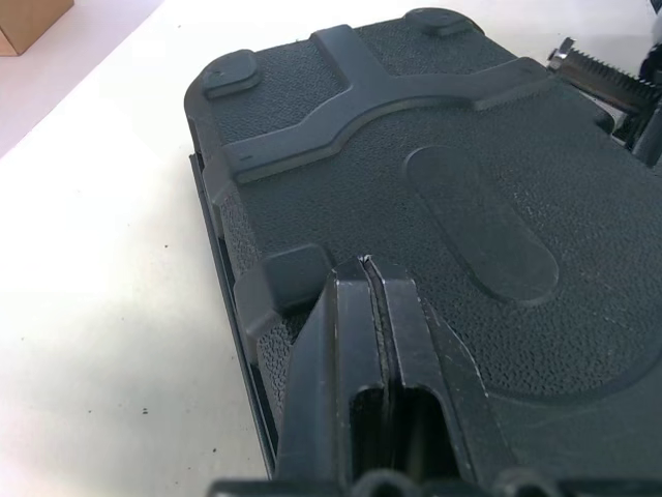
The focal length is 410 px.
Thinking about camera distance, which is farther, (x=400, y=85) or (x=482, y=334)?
(x=400, y=85)

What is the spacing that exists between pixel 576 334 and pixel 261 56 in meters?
0.161

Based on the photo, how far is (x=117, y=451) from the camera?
4.99 inches

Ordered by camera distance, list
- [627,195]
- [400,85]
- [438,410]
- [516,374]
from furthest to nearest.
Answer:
[400,85], [627,195], [516,374], [438,410]

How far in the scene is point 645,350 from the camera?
0.098m

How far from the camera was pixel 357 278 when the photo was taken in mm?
81

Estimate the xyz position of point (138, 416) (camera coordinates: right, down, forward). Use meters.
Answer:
(-0.063, 0.055, 0.132)

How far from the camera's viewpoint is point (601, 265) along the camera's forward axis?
0.113 meters

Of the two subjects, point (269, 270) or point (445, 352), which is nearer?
point (445, 352)

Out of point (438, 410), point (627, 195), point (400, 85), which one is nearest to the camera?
point (438, 410)

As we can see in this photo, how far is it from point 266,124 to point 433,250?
0.080m

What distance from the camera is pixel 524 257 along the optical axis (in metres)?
0.115

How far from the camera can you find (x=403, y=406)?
0.195 feet

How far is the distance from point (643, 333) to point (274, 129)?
129 millimetres

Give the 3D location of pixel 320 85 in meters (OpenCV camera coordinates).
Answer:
(-0.004, -0.066, 0.165)

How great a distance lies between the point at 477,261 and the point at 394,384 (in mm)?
66

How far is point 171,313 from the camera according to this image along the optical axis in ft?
0.491

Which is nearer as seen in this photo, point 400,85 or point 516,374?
point 516,374

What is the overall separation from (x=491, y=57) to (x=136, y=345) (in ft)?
0.592

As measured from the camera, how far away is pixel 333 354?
0.064m

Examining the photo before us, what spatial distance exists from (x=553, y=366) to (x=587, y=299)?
0.022 metres

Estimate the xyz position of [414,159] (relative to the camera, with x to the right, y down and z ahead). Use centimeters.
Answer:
(2.8, -3.0, 13.8)

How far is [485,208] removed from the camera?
0.413 feet
